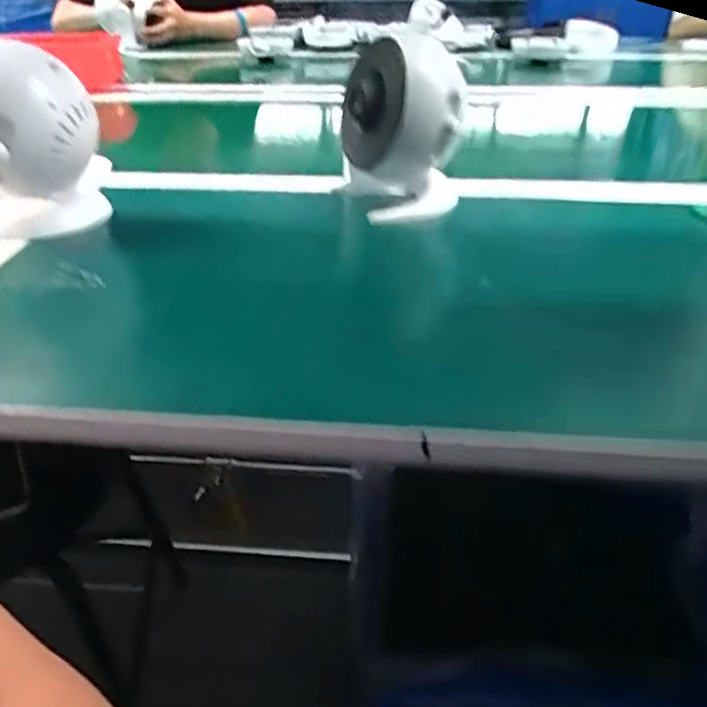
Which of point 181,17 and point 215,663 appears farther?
point 181,17

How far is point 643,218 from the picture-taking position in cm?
53.6

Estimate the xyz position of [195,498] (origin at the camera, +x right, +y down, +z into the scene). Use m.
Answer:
(-0.276, 0.254, 1.073)

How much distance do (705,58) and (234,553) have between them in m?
1.30

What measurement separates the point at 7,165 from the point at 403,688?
89.9 centimetres

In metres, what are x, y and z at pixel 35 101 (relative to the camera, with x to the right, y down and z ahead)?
(-0.238, -0.188, 0.460)

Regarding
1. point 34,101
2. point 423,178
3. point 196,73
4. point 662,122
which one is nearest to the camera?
point 34,101

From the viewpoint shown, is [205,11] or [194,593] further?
[205,11]

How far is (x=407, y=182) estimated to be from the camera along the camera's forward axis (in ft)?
1.86

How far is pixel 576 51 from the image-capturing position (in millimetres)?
1256

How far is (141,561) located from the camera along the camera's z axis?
1099mm

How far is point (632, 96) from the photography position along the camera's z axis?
39.25 inches

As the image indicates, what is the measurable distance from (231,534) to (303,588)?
0.16 meters

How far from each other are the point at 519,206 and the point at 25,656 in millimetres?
473

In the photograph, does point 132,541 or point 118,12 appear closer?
point 132,541

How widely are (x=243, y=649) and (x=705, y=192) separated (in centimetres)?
96.2

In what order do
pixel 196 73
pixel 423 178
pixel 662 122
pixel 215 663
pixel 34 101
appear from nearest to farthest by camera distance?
pixel 34 101 < pixel 423 178 < pixel 662 122 < pixel 215 663 < pixel 196 73

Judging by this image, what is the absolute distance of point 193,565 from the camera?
3.650 feet

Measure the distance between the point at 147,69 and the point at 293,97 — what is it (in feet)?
2.84

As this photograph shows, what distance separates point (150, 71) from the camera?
5.569 feet

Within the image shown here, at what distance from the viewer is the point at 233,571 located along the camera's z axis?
1.11 meters

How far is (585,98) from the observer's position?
1011 millimetres

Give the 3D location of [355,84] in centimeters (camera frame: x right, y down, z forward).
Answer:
(0.2, -24.3, 55.4)
